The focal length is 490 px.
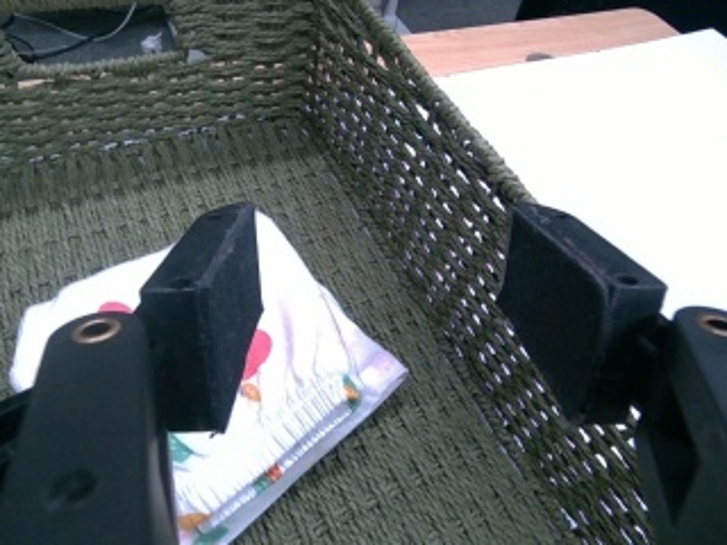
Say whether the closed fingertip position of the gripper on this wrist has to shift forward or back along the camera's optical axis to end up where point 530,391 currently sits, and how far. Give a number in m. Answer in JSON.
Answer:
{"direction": "forward", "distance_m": 0.116}

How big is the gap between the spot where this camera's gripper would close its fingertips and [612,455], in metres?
0.145

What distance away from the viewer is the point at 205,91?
1.018ft

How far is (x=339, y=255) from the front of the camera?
302 millimetres

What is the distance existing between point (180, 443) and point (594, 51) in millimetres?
584

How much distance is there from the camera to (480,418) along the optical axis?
0.260m

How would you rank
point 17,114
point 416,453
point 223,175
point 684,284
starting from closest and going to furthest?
point 416,453
point 17,114
point 223,175
point 684,284

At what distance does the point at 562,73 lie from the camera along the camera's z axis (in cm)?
48.9

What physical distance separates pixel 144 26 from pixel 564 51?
1476mm

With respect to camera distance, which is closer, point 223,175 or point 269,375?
point 269,375

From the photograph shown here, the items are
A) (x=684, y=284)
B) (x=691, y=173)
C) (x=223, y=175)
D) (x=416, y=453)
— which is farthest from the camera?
(x=691, y=173)

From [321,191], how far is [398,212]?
0.067 m

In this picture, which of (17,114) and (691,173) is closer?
(17,114)

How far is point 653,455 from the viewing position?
0.075 m

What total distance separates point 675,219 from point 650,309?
37.1cm

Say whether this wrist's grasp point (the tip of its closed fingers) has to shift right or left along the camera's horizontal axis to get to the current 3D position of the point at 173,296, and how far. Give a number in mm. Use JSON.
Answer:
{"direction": "left", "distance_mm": 33}

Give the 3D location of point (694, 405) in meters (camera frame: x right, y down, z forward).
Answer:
(0.044, 0.018, 0.065)

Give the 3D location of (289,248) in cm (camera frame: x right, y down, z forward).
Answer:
(-4.0, -1.3, 26.8)

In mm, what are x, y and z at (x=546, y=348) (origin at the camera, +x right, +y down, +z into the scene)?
(36, 15, 98)

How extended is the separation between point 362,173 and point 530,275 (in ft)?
0.724

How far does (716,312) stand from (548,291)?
27 mm

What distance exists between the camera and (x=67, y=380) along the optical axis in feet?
0.213

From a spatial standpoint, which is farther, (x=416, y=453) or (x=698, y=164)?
(x=698, y=164)

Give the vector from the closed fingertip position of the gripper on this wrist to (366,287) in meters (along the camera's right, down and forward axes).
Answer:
(-0.001, 0.013, 0.184)

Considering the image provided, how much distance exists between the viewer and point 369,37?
0.258 metres

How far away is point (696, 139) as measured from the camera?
1.509ft

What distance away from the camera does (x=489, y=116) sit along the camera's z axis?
1.395 ft
